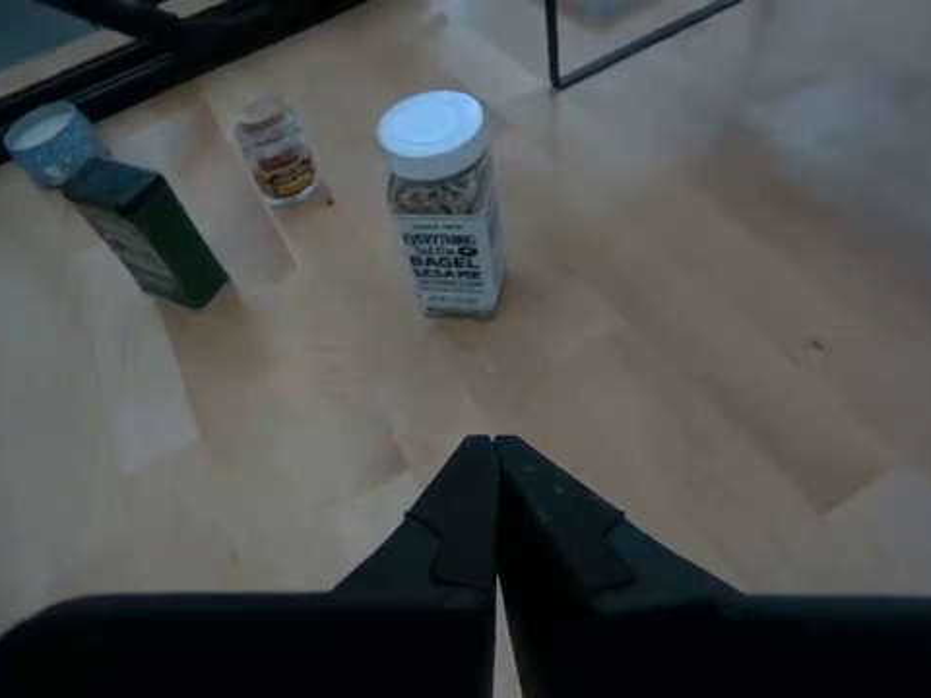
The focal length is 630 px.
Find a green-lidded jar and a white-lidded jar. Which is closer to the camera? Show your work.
Green-lidded jar: at (121, 192), depth ≈ 32.1 cm
White-lidded jar: at (431, 128), depth ≈ 25.8 cm
Compare the depths: 25.8 < 32.1
Closer: white-lidded jar
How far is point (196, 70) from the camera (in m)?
0.558
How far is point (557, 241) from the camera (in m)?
0.357
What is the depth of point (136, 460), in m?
0.323
